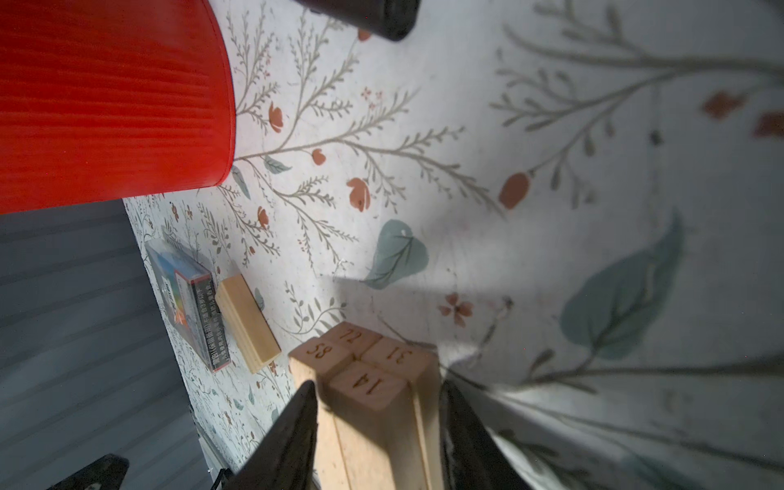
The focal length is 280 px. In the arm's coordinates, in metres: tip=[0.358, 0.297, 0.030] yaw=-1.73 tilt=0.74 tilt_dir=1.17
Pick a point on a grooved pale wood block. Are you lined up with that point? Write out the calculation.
Grooved pale wood block: pixel (243, 319)
Spot straight below the gripper: (375, 396)
Offset right in the image ≈ -0.119 m
Offset up in the image ≈ -0.024 m (measured parallel to the ground, though from here the point appears above the landing spot)
Image right, in the arm's axes = (cos(yaw), sin(yaw)) = (cos(-1.73), sin(-1.73)) = (-0.159, -0.987)
Image up, in the arm's axes = (-sin(yaw), cos(yaw)) = (0.987, -0.159)
Move = offset right · image right + offset up · image up = -0.119 · (-0.159, -0.987) + (-0.024) · (0.987, -0.159) = (-0.005, 0.121) m
Goal = tip + move = (0.358, 0.297) + (-0.005, 0.121) = (0.353, 0.418) m
Length of the move = √((-0.005)² + 0.121²) = 0.121 m
Lined up (within 0.02 m)? 0.121 ≥ 0.02, so no
